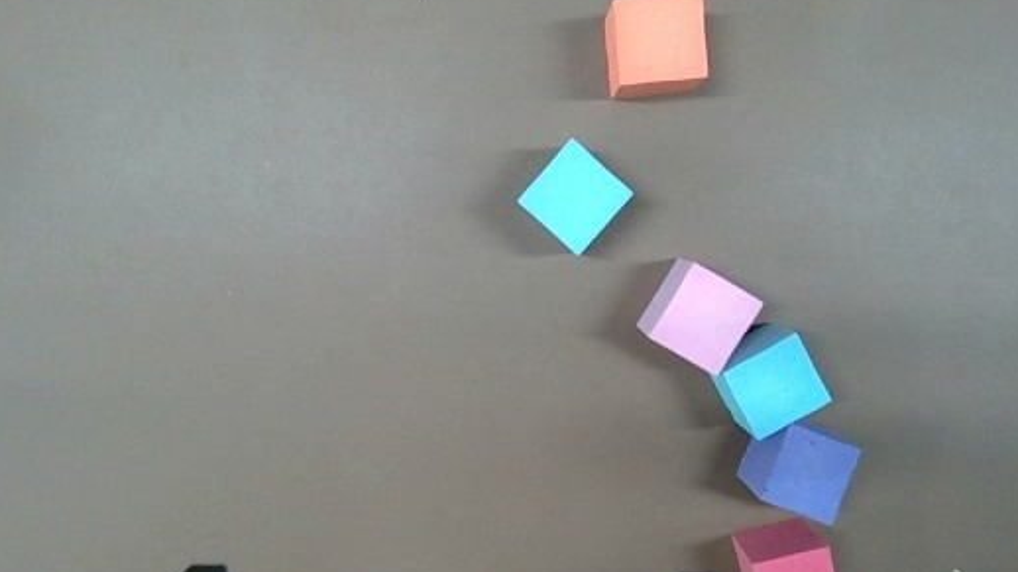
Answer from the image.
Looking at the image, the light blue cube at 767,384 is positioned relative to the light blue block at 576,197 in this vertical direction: down.
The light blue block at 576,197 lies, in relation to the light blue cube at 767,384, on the left side of it in the image.
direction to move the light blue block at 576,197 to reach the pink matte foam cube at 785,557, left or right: right
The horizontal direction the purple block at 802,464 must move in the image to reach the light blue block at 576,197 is left.
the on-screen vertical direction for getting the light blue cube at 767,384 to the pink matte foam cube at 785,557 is down
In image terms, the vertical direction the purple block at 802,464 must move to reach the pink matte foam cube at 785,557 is down.
